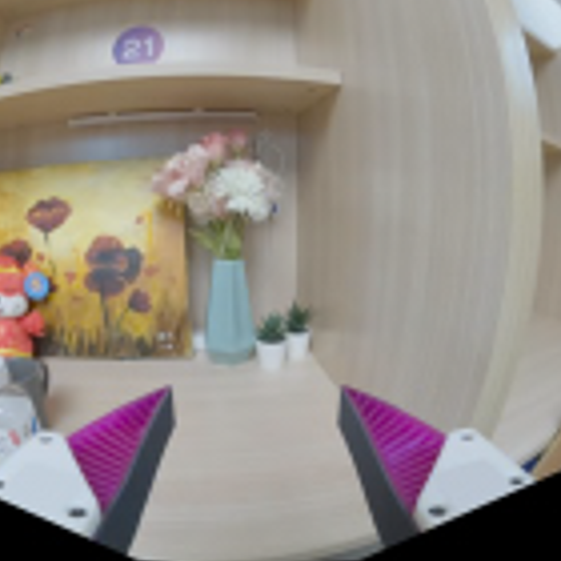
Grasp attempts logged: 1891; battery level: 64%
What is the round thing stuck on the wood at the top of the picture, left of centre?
A purple number sticker
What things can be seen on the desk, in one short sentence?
There is a flower painting, a vase of flowers, two small potted plants and a red figure.
How far would I have to move to get from point <222, 374> to the yellow flower painting at <90, 242> in a straight line? Tell me briefly.
Roughly 0.363 metres.
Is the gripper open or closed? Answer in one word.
Open
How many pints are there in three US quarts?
Six pints
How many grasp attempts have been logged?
1891 grasp attempts
